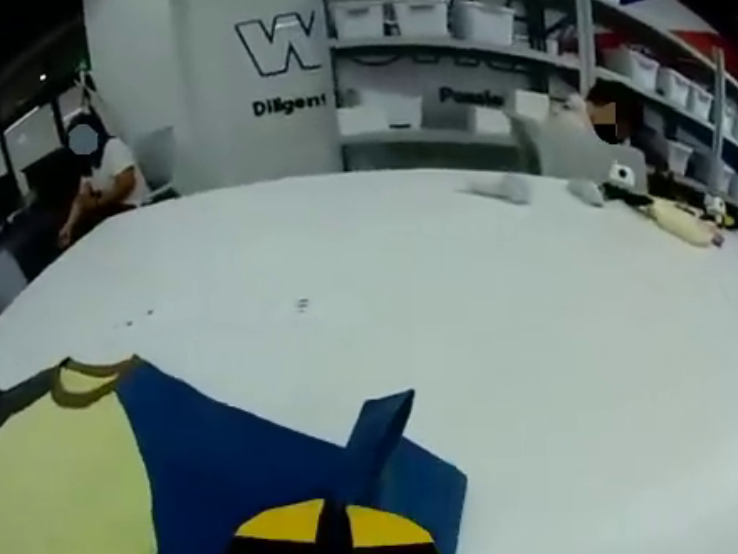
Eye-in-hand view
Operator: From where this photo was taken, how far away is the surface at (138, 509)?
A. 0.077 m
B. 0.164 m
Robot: B
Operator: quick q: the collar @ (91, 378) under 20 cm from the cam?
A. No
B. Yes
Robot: A
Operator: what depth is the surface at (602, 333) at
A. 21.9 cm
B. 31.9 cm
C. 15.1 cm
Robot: B
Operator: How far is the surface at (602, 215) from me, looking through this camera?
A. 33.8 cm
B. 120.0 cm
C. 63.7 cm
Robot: C
